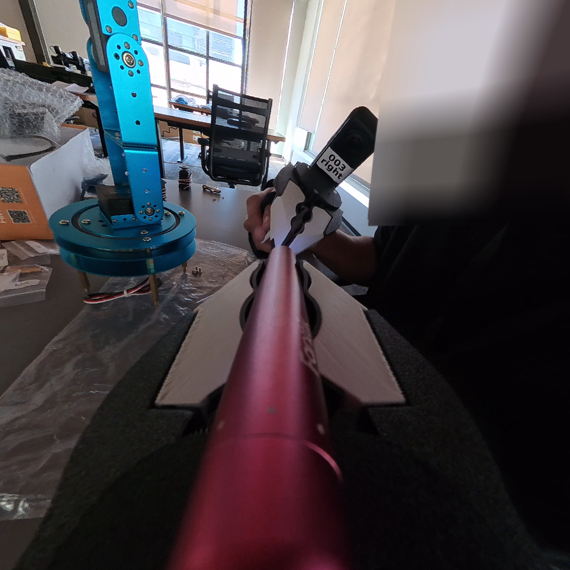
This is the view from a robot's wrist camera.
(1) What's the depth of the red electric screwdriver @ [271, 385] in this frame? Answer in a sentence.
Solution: The red electric screwdriver @ [271, 385] sits 2 in from the camera.
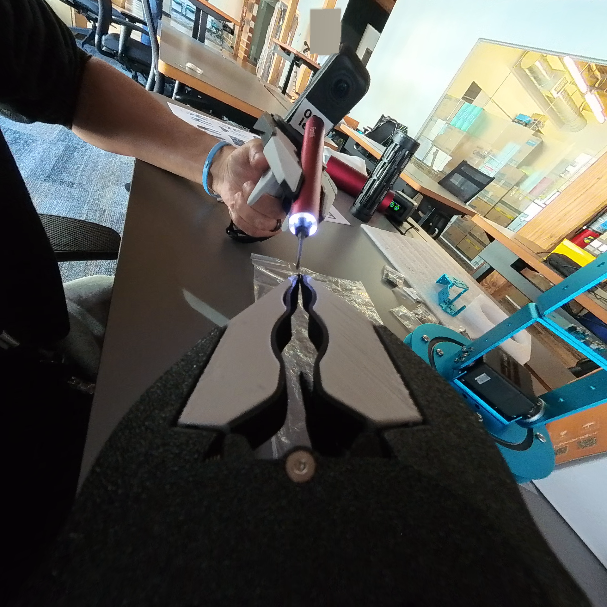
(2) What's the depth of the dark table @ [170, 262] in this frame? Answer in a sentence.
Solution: The dark table @ [170, 262] sits 10 in from the camera.
